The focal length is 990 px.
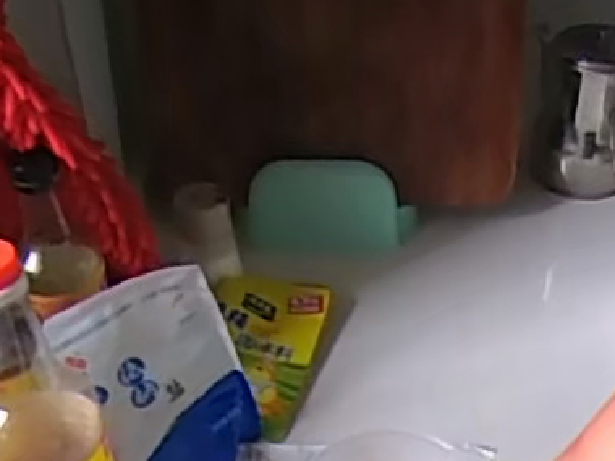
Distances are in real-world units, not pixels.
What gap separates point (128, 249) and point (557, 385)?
15.38 inches

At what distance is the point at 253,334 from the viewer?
869 mm

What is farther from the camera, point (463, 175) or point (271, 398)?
point (463, 175)

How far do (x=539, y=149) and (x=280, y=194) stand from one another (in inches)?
12.66

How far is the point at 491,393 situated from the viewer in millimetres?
859

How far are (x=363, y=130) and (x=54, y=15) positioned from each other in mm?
327

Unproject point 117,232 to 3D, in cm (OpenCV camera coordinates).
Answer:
(-13.9, 0.1, 74.3)

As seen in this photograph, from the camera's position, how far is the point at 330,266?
97.5cm

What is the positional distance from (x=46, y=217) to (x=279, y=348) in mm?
237

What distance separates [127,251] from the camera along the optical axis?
0.758 m

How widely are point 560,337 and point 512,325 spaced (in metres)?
0.046

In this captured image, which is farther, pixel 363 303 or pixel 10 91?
pixel 363 303

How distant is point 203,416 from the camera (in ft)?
2.486

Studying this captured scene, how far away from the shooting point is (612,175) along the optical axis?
1048 millimetres

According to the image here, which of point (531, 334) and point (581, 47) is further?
point (581, 47)

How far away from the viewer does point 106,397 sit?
0.706 meters

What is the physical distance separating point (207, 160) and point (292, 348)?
0.774 ft

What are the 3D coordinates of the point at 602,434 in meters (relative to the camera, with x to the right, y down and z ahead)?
(0.108, 0.075, 0.352)

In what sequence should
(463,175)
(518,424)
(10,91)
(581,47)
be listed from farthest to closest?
(463,175)
(581,47)
(518,424)
(10,91)

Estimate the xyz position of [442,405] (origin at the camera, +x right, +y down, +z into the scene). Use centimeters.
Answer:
(11.8, 15.2, 85.0)

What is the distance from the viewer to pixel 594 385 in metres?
0.863

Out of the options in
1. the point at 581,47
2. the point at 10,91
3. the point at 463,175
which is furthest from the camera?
the point at 463,175

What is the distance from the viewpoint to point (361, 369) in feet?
2.811
